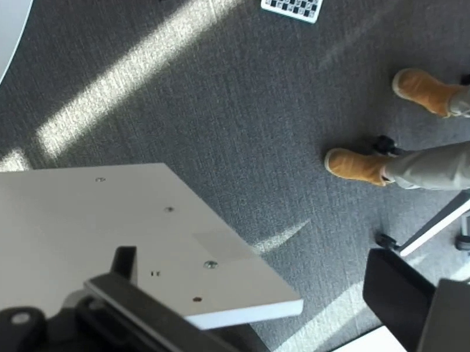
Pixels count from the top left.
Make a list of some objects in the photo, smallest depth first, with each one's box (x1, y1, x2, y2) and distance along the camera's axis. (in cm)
orange shoe: [392, 68, 464, 117]; 139.9 cm
orange shoe: [324, 148, 391, 186]; 143.0 cm
black object: [372, 135, 405, 156]; 147.1 cm
black object: [375, 233, 400, 251]; 166.2 cm

